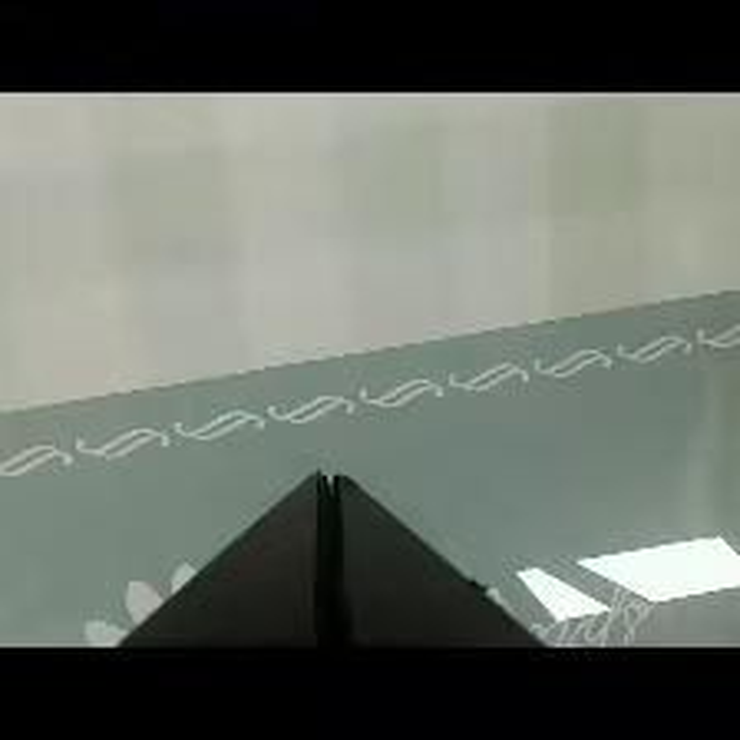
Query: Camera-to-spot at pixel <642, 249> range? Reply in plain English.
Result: 0.308 metres from the camera.
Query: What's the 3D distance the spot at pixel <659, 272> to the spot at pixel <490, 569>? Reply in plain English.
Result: The distance is about 0.139 metres.
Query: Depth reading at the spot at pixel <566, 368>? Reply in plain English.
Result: Its depth is about 0.315 metres.
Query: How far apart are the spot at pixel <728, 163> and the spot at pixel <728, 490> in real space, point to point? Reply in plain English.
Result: About 0.138 metres, straight-line.
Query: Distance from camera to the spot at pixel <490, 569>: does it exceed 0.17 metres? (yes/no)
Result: yes
